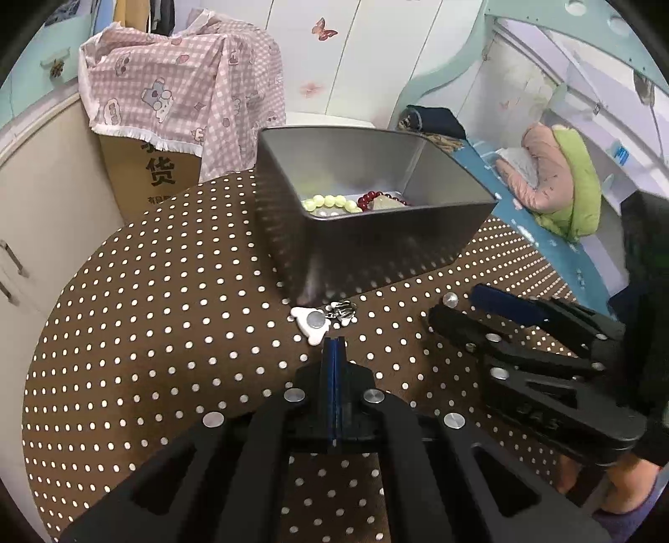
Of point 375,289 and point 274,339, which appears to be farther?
point 375,289

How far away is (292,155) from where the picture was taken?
0.16 metres

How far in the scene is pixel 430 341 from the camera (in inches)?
6.06

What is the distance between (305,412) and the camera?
7.5 centimetres

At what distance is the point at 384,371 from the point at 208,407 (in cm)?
9.6

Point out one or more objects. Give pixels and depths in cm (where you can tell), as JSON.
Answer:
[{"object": "white charm", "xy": [310, 323], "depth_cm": 14.1}, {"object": "metal tin", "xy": [376, 250], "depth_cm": 12.8}, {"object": "polka-dot table", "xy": [146, 313], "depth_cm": 12.2}, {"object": "pale green bead bracelet", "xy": [330, 203]}, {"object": "dark red bead bracelet", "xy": [370, 196]}]

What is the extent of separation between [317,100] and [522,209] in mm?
1232

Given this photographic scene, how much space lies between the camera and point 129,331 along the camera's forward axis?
0.368ft

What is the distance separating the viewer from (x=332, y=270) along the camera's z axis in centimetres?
12.4

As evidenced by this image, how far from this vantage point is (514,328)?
0.577ft

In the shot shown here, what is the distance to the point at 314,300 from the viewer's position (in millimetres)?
143

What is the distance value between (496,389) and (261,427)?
0.09 meters

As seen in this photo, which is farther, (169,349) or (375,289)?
(375,289)

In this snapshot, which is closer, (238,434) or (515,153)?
(238,434)

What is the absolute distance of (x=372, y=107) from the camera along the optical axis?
4.022 feet

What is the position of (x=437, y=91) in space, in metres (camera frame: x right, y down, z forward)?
(0.596, -1.104, 1.123)

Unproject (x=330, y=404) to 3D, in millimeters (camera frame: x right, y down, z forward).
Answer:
(-2, 41, 79)

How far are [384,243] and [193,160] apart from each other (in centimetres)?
73.5
